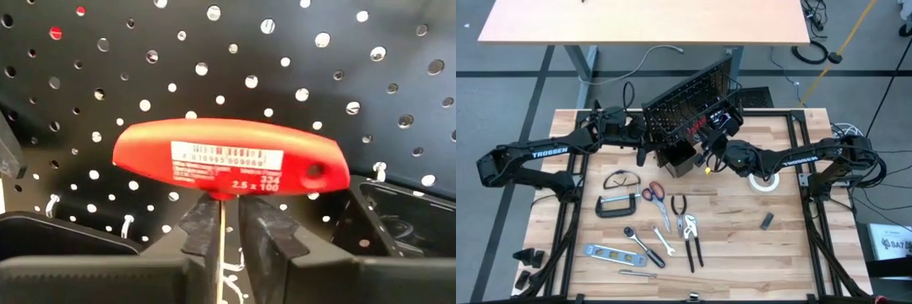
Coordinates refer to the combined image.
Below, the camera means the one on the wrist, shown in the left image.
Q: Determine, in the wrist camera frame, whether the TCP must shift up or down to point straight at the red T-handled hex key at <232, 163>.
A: up
